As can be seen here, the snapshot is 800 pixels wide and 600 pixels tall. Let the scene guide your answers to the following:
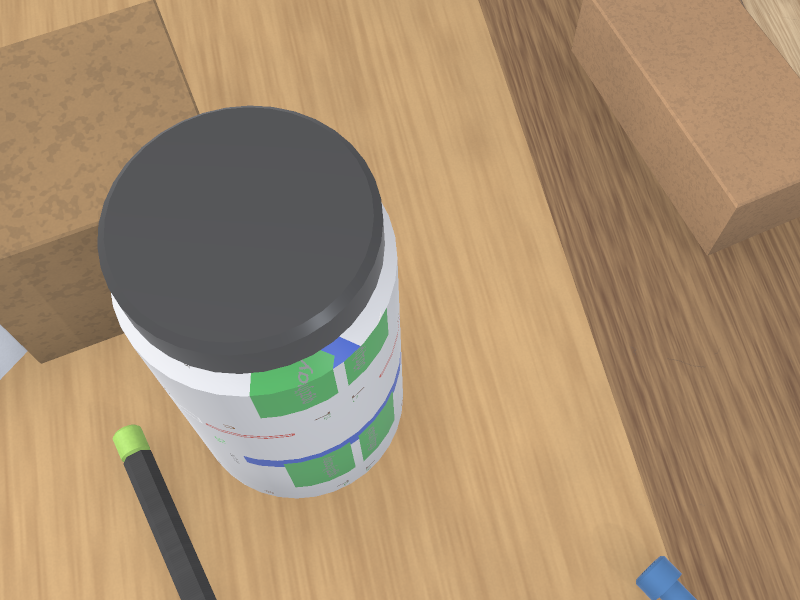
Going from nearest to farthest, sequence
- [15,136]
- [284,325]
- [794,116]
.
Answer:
[284,325] < [15,136] < [794,116]

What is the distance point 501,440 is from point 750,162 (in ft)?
0.416

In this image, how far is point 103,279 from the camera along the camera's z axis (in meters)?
0.292

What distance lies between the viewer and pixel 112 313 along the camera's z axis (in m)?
0.312

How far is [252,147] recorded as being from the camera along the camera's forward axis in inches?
8.24

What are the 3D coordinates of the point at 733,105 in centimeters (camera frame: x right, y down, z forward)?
(11.7, -6.8, 32.4)

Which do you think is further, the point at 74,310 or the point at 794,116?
the point at 794,116

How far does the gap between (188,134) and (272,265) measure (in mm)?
40

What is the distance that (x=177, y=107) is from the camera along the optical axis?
0.283m

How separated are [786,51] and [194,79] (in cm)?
108.7

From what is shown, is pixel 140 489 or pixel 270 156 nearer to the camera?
pixel 270 156

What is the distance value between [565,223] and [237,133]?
16.8 cm

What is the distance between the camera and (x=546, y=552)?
29.3 cm

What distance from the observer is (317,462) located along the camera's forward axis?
263mm

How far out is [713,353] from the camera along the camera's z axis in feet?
1.059

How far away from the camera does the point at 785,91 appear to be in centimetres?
32.6

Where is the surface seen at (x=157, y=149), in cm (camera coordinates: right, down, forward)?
(-5.5, -3.4, 20.9)
